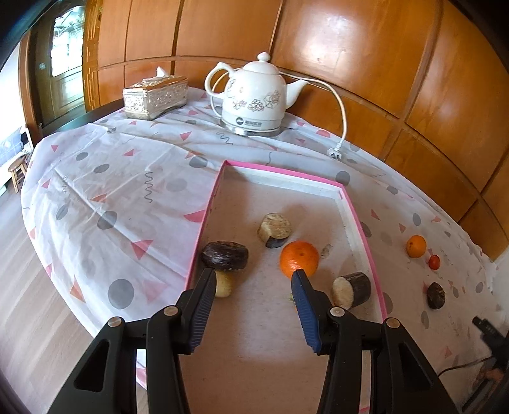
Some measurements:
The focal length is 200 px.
Q: the dark wrinkled fruit near (218, 255) how wide
Answer in a sentence.
A: The real-world width of the dark wrinkled fruit near (218, 255) is close to 2.5 centimetres.
Q: What's the z-distance of the tissue box near (149, 98) from the camera? Answer in a sentence.
A: The distance between the camera and the tissue box near (149, 98) comes out to 36.9 centimetres.
Q: how far away is the pink-rimmed tray near (253, 361) from the camera in this shot
Answer in a sentence.
A: The picture puts the pink-rimmed tray near (253, 361) at a depth of 13.3 centimetres.
Q: In this picture, how far from the camera is the dark wrinkled fruit near (218, 255)? Answer in a sentence.
A: The camera sees the dark wrinkled fruit near (218, 255) at a depth of 15.8 centimetres.
